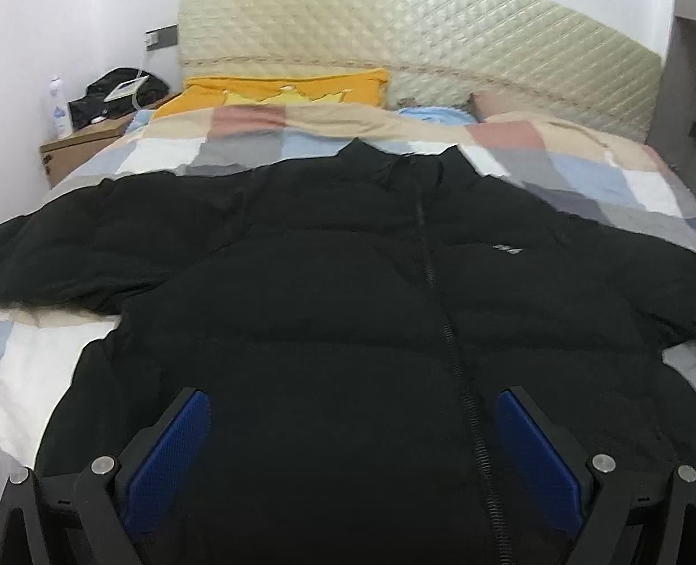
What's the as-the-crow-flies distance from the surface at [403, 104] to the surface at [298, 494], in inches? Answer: My estimate is 43.2 inches.
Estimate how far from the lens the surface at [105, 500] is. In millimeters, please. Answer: Its depth is about 52 millimeters.
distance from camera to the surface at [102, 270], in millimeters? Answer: Around 298 millimeters.
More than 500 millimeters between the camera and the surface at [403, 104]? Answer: yes
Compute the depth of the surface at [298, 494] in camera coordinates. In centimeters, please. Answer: Its depth is about 15.9 centimeters.
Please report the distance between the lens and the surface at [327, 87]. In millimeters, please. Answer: Approximately 814 millimeters.
